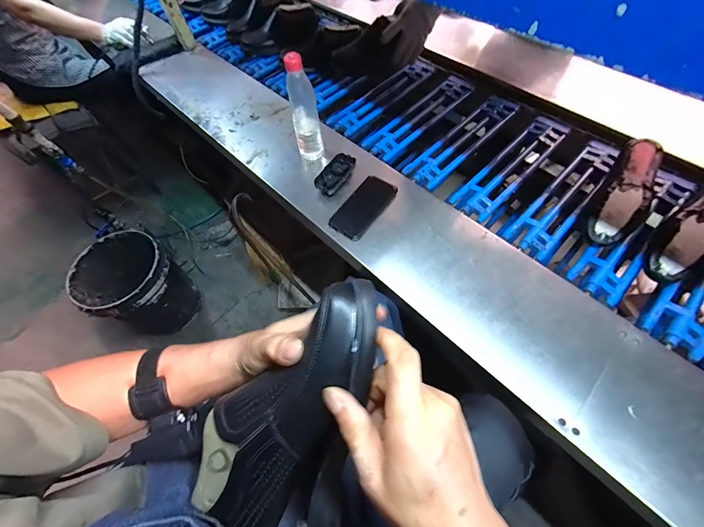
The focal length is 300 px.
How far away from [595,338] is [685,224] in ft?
1.02

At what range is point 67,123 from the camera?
1279 mm

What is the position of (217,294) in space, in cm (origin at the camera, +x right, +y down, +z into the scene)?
(-68.6, 15.6, 155.4)

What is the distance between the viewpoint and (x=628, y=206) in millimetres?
598

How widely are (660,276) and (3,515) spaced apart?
2.974 feet

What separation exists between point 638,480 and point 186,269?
165.9 centimetres

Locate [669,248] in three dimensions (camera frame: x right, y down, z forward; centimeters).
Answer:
(60.3, -2.8, 57.9)

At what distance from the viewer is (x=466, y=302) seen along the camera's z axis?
21.97 inches

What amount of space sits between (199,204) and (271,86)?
968 millimetres

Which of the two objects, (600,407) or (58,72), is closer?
(600,407)

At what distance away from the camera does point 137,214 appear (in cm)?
163.9

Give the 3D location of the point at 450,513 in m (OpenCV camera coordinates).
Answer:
(0.056, 0.142, 0.173)

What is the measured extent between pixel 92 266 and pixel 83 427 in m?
1.14

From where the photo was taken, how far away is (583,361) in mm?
502

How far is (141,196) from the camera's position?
65.71 inches

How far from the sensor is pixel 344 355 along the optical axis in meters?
0.22

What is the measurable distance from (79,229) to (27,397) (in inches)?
70.61

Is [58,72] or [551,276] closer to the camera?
[551,276]

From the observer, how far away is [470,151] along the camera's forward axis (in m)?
0.79

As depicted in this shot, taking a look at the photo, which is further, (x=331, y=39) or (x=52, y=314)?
(x=52, y=314)

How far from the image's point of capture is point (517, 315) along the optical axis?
1.767 ft

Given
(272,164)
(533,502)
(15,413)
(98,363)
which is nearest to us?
(15,413)

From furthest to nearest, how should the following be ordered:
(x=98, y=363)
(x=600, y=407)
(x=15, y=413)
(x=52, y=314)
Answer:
(x=52, y=314) → (x=600, y=407) → (x=98, y=363) → (x=15, y=413)
